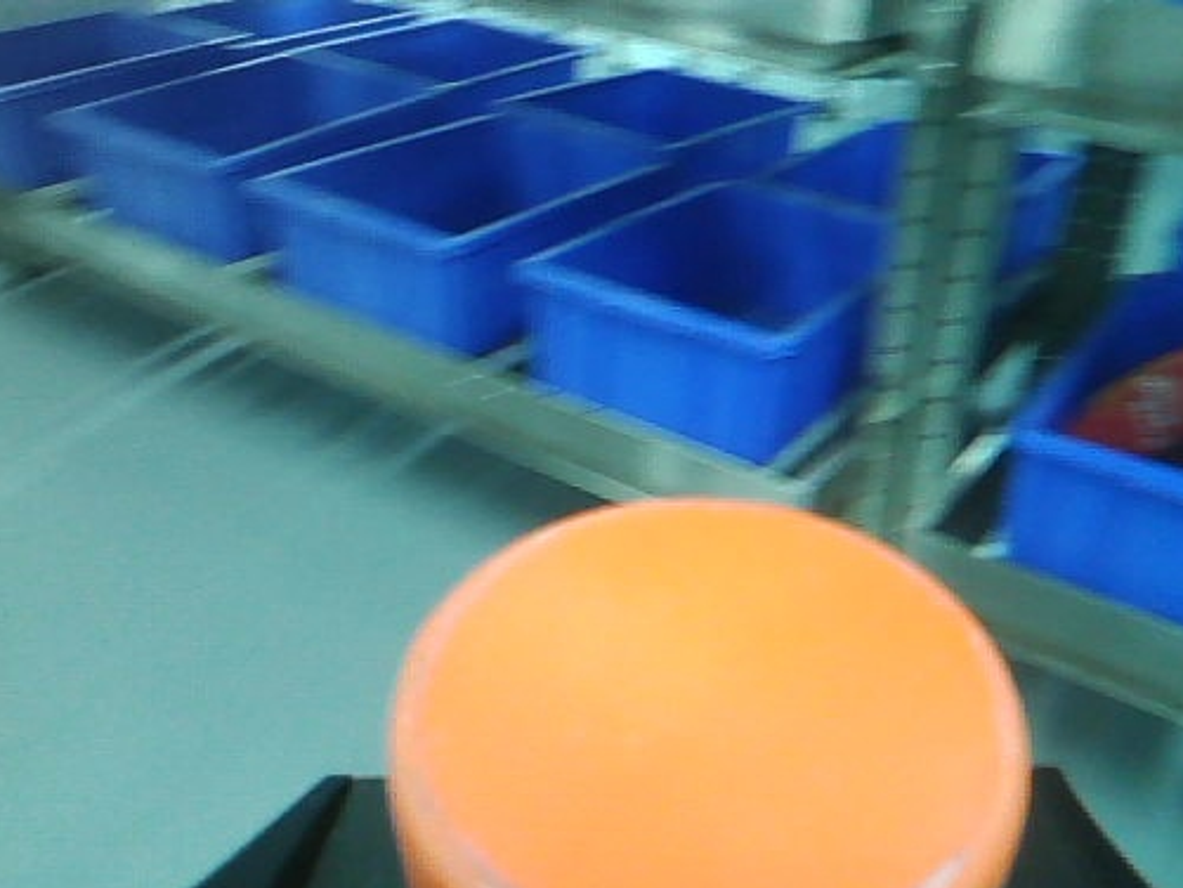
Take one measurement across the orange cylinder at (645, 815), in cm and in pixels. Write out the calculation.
Real size: about 4.6 cm
Endpoints: (393, 815), (1025, 815)
Size in the image = 1025 - 393 = 632 px
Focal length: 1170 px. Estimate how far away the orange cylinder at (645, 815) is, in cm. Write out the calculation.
Distance = focal length * real size / size in the image = 1170 * 4.6 / 632 = 8.5 cm
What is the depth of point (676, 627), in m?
0.097
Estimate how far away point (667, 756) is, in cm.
8.8
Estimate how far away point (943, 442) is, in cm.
122.8
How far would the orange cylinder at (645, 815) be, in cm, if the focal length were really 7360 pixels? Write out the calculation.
Distance = focal length * real size / size in the image = 7360 * 4.6 / 632 = 53.6 cm
